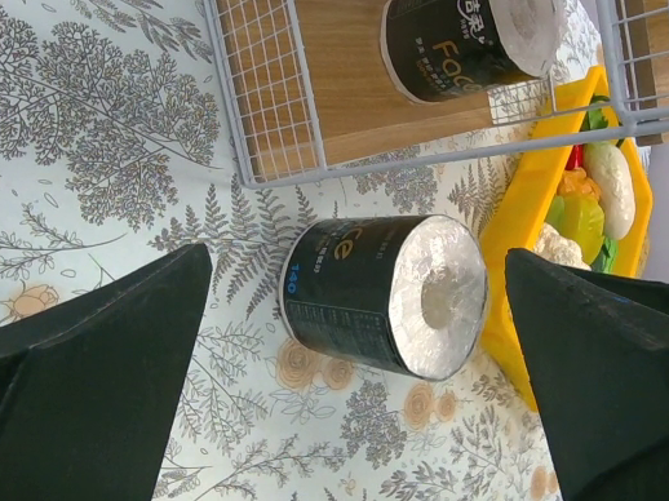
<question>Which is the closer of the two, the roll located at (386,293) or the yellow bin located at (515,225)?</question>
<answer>The nearer one is the roll.</answer>
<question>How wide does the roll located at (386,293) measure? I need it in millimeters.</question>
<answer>About 91 millimeters, judging by the image.</answer>
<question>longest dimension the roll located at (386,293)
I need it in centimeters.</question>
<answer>About 13.7 centimeters.</answer>
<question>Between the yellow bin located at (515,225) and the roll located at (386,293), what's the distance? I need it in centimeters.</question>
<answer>Looks like 26.2 centimeters.</answer>
